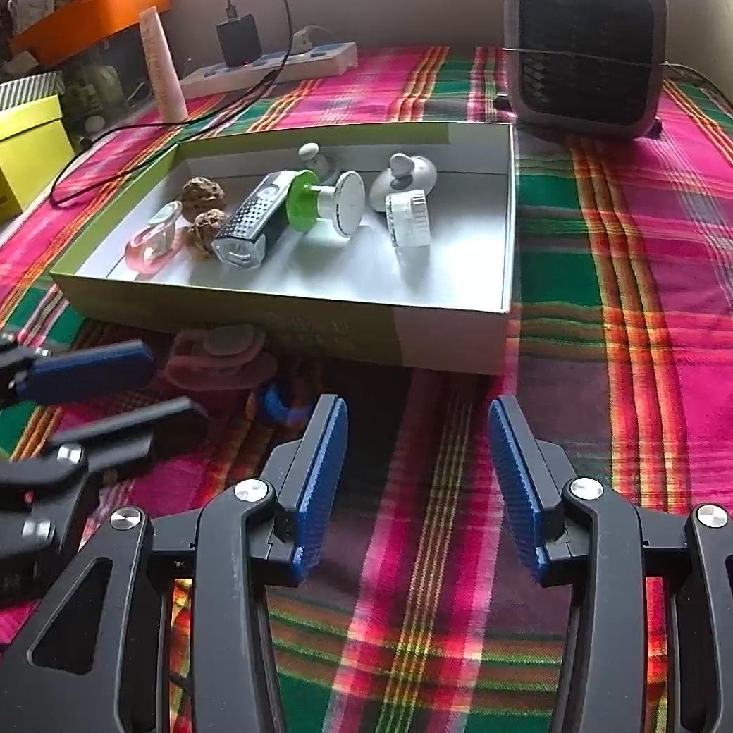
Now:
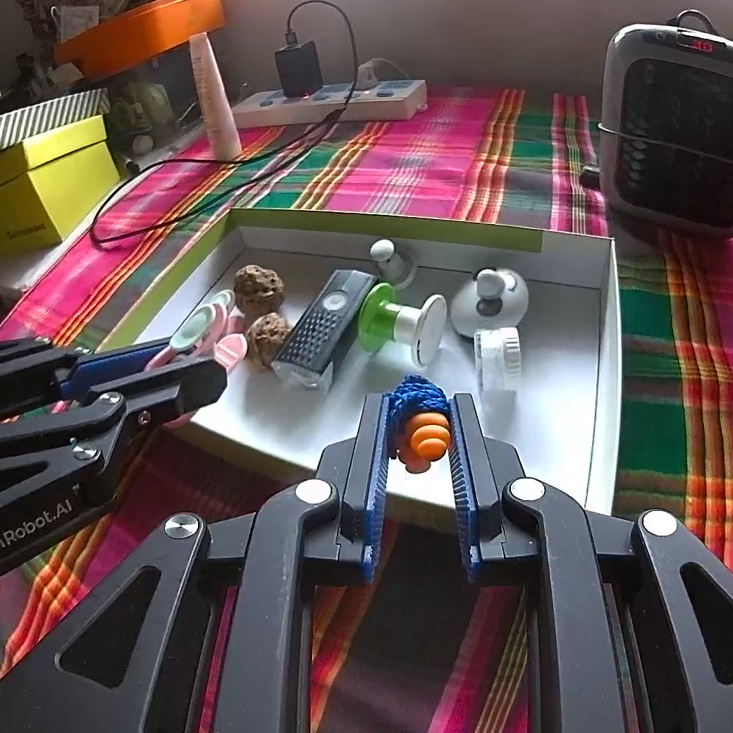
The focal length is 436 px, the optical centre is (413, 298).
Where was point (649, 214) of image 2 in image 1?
[556, 120]
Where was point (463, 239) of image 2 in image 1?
[380, 140]
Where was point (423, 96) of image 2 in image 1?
[353, 55]
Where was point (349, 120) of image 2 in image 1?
[286, 80]
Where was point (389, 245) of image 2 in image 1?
[314, 146]
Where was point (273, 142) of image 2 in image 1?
[217, 105]
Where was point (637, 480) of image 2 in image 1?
[551, 309]
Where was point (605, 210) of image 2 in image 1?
[516, 123]
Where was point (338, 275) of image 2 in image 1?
[271, 176]
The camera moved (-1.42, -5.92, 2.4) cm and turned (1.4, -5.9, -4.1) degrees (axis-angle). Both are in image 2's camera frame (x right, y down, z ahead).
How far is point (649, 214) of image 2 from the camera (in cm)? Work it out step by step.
In image 1: (556, 120)
Lens distortion: too large to triangulate
Depth ≈ 25.4 cm
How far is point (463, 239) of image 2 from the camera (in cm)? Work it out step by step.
In image 1: (380, 140)
Lens distortion: too large to triangulate
Depth ≈ 23.1 cm
